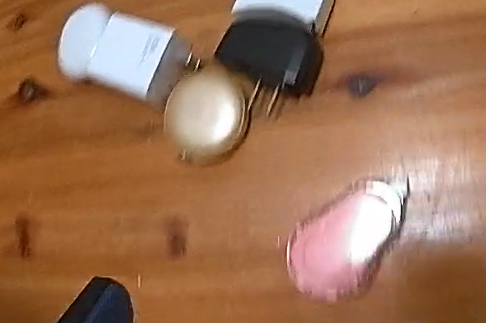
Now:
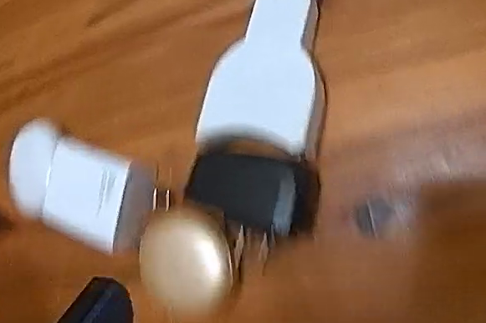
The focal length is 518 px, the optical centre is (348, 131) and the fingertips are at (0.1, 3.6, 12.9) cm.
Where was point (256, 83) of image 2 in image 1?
out of view
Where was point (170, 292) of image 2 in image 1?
[188, 133]
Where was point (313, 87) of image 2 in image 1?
out of view
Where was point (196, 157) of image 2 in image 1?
[228, 27]
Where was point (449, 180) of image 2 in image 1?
[425, 61]
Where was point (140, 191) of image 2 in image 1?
[175, 55]
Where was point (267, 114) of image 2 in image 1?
out of view
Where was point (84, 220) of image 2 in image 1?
[124, 75]
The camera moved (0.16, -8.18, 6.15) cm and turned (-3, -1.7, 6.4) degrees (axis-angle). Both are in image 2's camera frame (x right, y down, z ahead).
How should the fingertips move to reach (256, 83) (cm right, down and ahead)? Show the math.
In image 1: out of view, so can't triangulate
Depth by eye ≈ 22.9 cm
Right of the camera = (x - centre x) · depth / focal length = (256 - 348) · 22.9 / 518 = -4.1 cm
Down from the camera = (y - centre y) · depth / focal length = (83 - 131) · 22.9 / 518 = -2.1 cm
From the fingertips = (right, down, depth) - fingertips = (-4.1, -2.1, 22.9) - (0.1, 3.6, 12.9) = (-4.2, -5.7, 10.0) cm
Between the fingers? no
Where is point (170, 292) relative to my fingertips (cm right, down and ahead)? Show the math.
In image 1: (188, 133)
Lens distortion: too large to triangulate
Depth by eye ≈ 23.1 cm
Right of the camera ≈ -8.6 cm
Down from the camera ≈ 7.8 cm
From the fingertips = (right, down, depth) - fingertips = (-8.6, 7.8, 23.1) - (0.1, 3.6, 12.9) = (-8.7, 4.2, 10.2) cm
Between the fingers? no
